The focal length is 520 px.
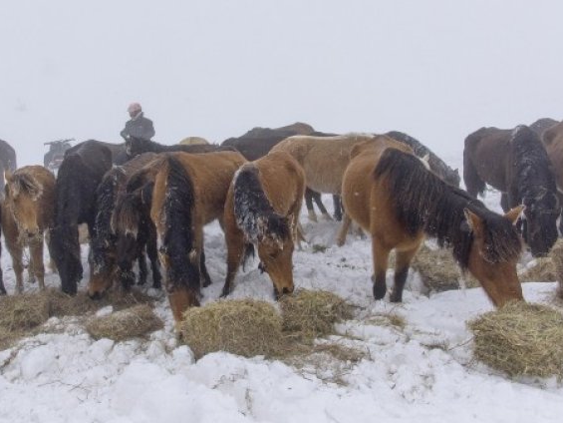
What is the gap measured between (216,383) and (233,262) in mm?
2366

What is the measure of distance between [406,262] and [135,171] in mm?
3807

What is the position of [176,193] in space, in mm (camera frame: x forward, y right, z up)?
(5711, -1144, 202)

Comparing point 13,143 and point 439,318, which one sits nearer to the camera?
point 439,318

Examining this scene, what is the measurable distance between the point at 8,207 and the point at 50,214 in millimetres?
559

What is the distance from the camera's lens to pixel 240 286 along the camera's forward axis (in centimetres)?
650

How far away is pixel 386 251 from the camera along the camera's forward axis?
5895mm

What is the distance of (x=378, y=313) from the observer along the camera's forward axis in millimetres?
5523

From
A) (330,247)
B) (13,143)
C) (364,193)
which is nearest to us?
(364,193)

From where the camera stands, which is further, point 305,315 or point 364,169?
point 364,169

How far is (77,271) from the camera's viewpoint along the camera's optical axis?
6530 mm

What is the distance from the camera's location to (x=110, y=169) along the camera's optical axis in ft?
26.2

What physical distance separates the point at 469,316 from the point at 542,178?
12.7 feet

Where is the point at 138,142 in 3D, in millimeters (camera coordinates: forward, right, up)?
(9530, -2619, 1265)

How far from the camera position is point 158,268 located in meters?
7.24

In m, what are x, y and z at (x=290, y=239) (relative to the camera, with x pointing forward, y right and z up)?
(5.35, 0.09, -0.29)

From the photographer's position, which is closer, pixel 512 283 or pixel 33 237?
pixel 512 283

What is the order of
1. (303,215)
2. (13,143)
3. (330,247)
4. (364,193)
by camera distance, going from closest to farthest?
(364,193) → (330,247) → (303,215) → (13,143)

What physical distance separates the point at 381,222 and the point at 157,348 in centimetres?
270

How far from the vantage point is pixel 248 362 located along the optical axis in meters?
4.25

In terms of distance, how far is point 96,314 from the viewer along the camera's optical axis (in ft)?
19.1

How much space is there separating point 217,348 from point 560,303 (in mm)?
3673

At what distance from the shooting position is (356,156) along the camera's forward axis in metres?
7.85
